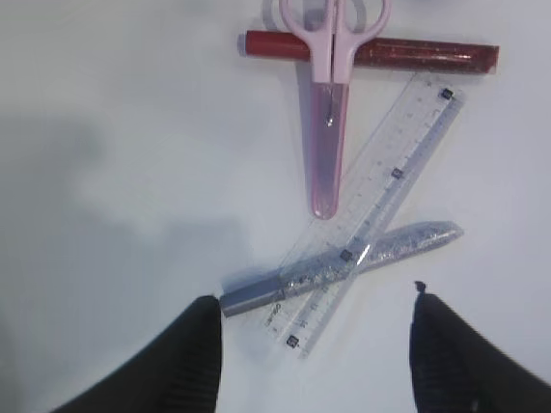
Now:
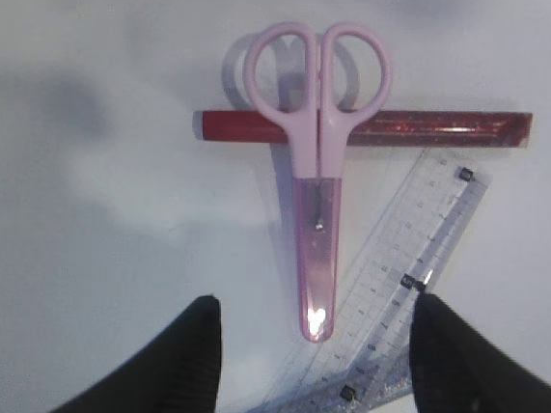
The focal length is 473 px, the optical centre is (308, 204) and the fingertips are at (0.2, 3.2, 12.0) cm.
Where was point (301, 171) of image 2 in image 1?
[318, 77]
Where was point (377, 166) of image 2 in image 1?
[377, 85]
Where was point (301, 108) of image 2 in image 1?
[321, 28]
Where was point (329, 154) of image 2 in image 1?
[340, 65]
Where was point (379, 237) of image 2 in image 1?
[377, 140]
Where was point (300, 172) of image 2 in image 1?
[317, 77]
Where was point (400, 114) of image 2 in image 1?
[396, 41]
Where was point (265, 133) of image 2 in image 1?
[293, 50]
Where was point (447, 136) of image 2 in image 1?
[432, 59]
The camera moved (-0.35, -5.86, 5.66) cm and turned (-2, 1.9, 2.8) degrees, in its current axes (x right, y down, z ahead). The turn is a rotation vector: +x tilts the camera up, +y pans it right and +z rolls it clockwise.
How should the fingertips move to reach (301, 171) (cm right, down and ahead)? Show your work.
Match in image 1: (318, 77)
Lens distortion: small
Corrected for the turn = (318, 77) rotated by (2, -1.9, -2.8) degrees = (296, 59)
Shift in y = 59 - 171 = -112 px
Pixels from centre = 59 - 204 = -145 px
Depth = (focal length · move down - pixels from centre · move ahead) / shift = (473 · (-5.86) - (-145) · 5.66) / (-112) = (-2771.78 - (-820.7)) / (-112) = -1951.08 / (-112) = 17.4 cm
Right of the camera = (x - centre x) · depth / focal length = (301 - 308) · 17.4 / 473 = -0.3 cm
Down from the camera = (y - centre y) · depth / focal length = (171 - 204) · 17.4 / 473 = -1.2 cm
From the fingertips = (right, down, depth) - fingertips = (-0.3, -1.2, 17.4) - (0.2, 3.2, 12.0) = (-0.5, -4.4, 5.4) cm
If I closed now, would that point be between the fingertips? no
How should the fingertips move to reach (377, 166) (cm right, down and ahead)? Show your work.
Match in image 1: (377, 85)
Lens distortion: small
Corrected for the turn = (377, 85) rotated by (2, -1.9, -2.8) degrees = (355, 65)
Shift in y = 65 - 166 = -101 px
Pixels from centre = 65 - 204 = -139 px
Depth = (focal length · move down - pixels from centre · move ahead) / shift = (473 · (-5.86) - (-139) · 5.66) / (-101) = (-2771.78 - (-786.74)) / (-101) = -1985.04 / (-101) = 19.7 cm
Right of the camera = (x - centre x) · depth / focal length = (377 - 308) · 19.7 / 473 = 2.9 cm
Down from the camera = (y - centre y) · depth / focal length = (166 - 204) · 19.7 / 473 = -1.6 cm
From the fingertips = (right, down, depth) - fingertips = (2.9, -1.6, 19.7) - (0.2, 3.2, 12.0) = (2.7, -4.8, 7.7) cm
If I closed now, would that point be between the fingertips? no
